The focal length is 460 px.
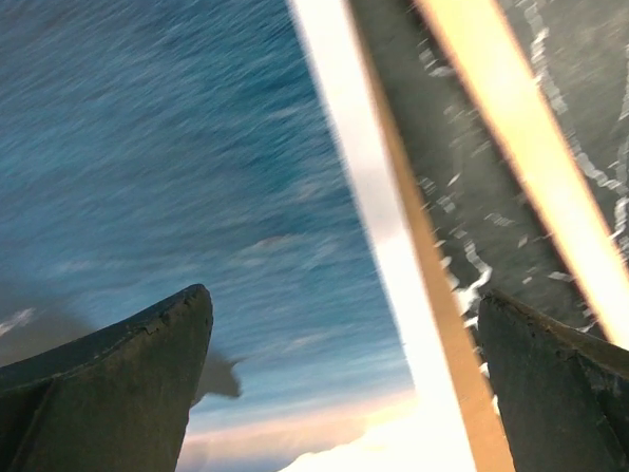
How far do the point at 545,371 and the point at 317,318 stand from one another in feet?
0.43

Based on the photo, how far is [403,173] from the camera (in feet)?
0.59

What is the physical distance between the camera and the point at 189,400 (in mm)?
132

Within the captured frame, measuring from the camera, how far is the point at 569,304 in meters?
0.21

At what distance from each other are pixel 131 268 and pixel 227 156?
0.235 ft

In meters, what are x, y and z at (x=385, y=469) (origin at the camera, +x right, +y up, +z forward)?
(0.044, -0.144, 0.277)

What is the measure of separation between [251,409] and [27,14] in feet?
0.66

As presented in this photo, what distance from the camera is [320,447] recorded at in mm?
267

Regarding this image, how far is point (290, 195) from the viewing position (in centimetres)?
18.5

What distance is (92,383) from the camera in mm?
84

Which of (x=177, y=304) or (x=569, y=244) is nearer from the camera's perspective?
(x=177, y=304)

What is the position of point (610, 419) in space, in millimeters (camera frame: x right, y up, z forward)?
(49, -30, 70)

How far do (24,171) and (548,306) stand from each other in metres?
0.23

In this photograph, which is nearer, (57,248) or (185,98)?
(185,98)

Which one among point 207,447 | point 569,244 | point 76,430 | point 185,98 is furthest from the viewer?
point 207,447

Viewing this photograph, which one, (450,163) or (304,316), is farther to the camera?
(304,316)

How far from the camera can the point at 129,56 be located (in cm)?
16.2

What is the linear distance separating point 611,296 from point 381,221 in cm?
11.8

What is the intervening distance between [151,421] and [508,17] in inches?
6.33

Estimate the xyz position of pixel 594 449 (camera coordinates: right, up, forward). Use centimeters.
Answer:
(4.9, -3.7, 7.5)

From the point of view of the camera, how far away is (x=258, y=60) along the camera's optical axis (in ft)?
0.53

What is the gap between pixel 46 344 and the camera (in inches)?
9.30

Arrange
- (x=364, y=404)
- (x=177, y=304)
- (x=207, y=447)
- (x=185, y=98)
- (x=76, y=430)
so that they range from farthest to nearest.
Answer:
(x=207, y=447) > (x=364, y=404) > (x=185, y=98) > (x=177, y=304) > (x=76, y=430)
